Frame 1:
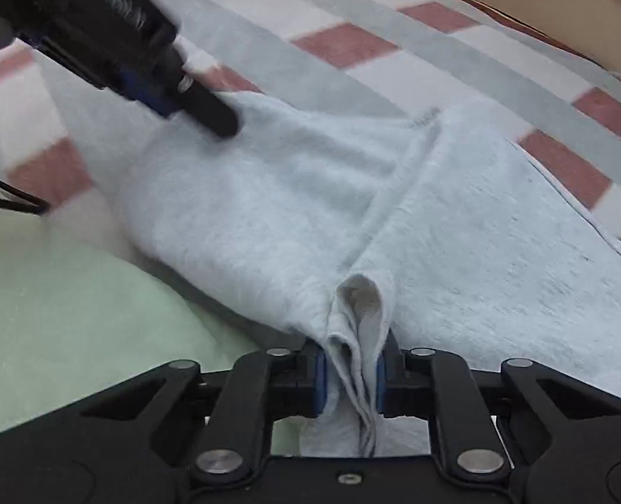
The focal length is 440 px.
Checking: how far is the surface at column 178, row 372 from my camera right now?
The camera depth at the surface at column 178, row 372 is 90 mm.
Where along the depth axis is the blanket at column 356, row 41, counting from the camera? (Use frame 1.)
By my estimate, the blanket at column 356, row 41 is 364 mm from the camera.
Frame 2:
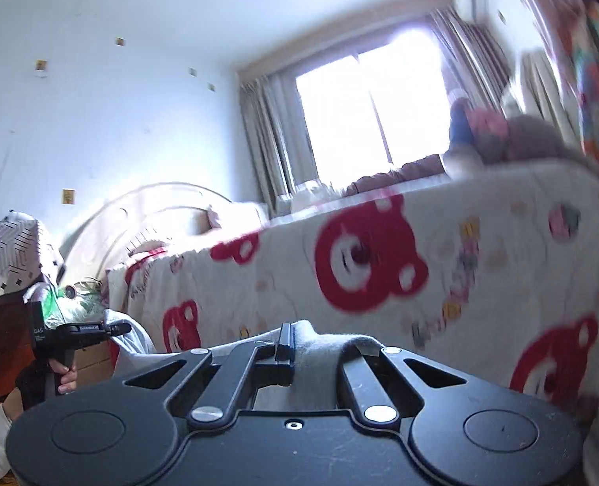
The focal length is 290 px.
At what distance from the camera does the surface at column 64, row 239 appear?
The surface at column 64, row 239 lies at roughly 1132 mm from the camera.
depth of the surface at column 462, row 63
By my estimate, the surface at column 462, row 63 is 1753 mm from the camera.
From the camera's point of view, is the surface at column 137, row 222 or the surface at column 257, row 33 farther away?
Measured from the camera, the farther of the surface at column 257, row 33 and the surface at column 137, row 222 is the surface at column 257, row 33.
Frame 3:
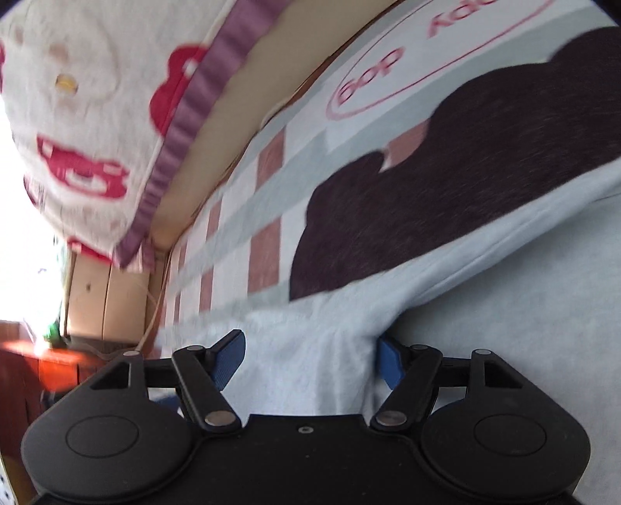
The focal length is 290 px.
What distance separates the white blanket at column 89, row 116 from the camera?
In this image, the depth of the white blanket at column 89, row 116 is roughly 307 mm.
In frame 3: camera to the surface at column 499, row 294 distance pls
The surface at column 499, row 294 lies at roughly 106 mm from the camera.
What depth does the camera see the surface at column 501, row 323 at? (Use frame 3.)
The surface at column 501, row 323 has a depth from the camera of 103 mm.
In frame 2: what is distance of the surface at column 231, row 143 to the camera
Relative to the camera, the surface at column 231, row 143 sits at a depth of 2338 mm.
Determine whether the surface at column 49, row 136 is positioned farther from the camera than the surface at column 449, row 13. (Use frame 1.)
No
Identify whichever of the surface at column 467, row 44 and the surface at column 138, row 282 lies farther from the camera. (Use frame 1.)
Ranking the surface at column 467, row 44 and the surface at column 138, row 282 by depth, the farther comes out as the surface at column 467, row 44.
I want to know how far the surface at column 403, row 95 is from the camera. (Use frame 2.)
Looking through the camera, the surface at column 403, row 95 is about 2078 mm away.
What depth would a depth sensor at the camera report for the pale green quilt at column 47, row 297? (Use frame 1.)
Measured from the camera, the pale green quilt at column 47, row 297 is 177 mm away.
